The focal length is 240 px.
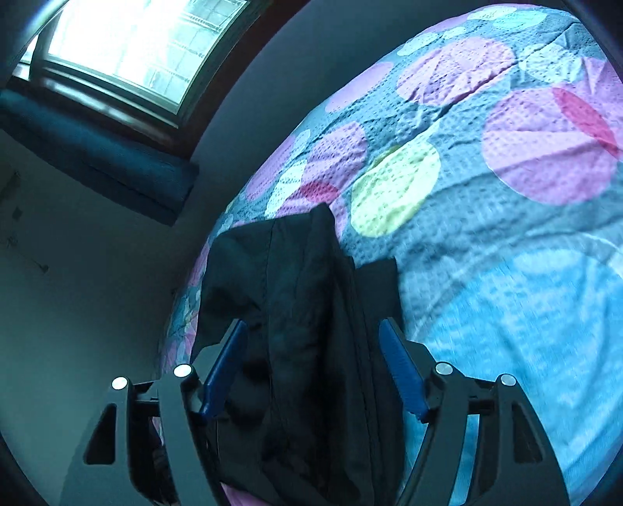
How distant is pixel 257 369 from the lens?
0.157 meters

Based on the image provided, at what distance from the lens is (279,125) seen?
0.568 metres

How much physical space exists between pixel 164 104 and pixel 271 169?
1.812 ft

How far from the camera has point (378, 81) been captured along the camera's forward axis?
257mm

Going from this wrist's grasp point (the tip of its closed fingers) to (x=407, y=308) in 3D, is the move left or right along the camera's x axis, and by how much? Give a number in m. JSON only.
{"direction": "right", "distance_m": 0.058}

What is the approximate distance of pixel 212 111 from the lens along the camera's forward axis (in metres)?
0.530

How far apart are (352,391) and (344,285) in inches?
2.69

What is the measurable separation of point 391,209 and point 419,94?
0.485ft

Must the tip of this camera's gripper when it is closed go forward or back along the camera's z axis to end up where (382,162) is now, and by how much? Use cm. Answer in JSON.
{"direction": "forward", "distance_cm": 7.8}

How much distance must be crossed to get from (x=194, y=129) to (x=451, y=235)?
737 mm

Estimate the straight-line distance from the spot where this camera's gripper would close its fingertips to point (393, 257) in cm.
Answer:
7.7

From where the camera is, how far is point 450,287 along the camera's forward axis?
12.4 cm

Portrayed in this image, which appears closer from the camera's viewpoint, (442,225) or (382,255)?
(442,225)

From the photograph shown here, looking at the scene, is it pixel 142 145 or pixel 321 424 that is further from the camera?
pixel 142 145

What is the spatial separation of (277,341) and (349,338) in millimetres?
43

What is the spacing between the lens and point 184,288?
793 mm

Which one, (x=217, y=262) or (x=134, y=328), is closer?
(x=217, y=262)

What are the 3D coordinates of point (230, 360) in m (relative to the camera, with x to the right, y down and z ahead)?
(-0.036, 0.042, 0.091)

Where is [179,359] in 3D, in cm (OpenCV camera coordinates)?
(-38.5, 27.9, 56.0)

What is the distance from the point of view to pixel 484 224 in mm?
114

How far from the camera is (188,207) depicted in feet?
2.765

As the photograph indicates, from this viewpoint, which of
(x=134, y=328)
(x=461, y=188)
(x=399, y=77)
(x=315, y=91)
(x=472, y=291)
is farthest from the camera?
(x=134, y=328)

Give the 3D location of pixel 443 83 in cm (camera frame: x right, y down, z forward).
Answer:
(13.6, -18.9, 17.2)

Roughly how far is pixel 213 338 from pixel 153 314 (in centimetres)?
123.3

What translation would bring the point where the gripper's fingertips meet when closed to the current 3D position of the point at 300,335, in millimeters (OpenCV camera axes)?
(-9, 5, 2)

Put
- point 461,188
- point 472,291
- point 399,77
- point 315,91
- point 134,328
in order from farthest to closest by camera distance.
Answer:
point 134,328, point 315,91, point 399,77, point 461,188, point 472,291

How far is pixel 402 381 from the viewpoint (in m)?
0.080
